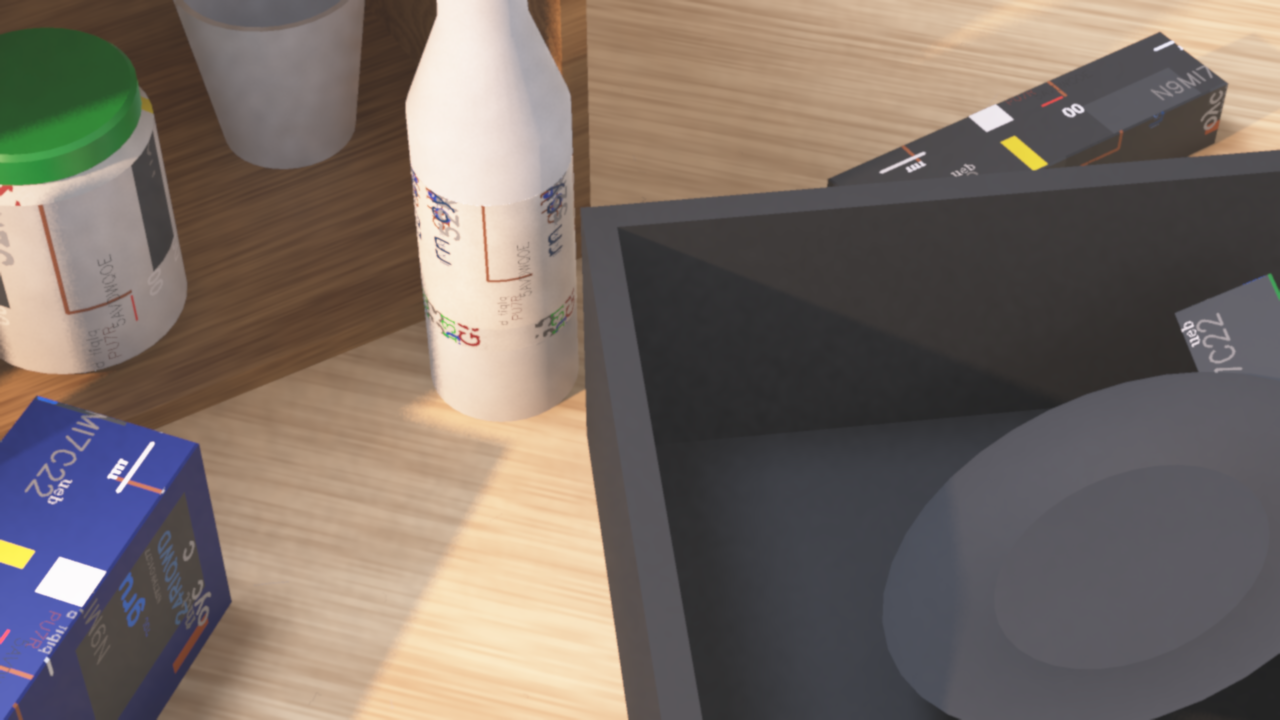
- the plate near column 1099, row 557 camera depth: 76.5 cm
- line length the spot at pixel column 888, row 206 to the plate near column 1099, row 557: 14.7 cm
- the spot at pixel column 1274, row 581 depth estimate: 71.1 cm
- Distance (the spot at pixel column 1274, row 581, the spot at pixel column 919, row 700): 14.7 cm
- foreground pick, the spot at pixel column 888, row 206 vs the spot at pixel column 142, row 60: The spot at pixel column 888, row 206
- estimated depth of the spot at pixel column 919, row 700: 80.7 cm
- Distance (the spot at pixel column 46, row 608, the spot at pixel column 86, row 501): 4.5 cm
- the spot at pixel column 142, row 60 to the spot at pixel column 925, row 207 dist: 41.1 cm
